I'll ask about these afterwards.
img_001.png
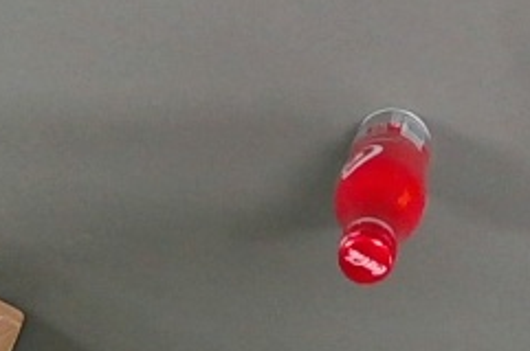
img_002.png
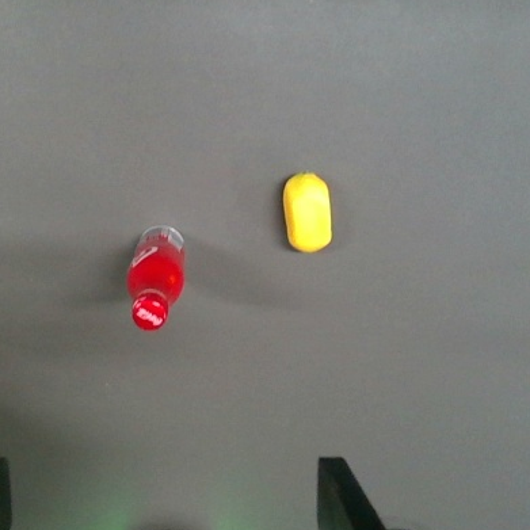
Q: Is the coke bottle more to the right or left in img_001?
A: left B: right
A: B
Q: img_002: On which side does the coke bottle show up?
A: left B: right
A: A
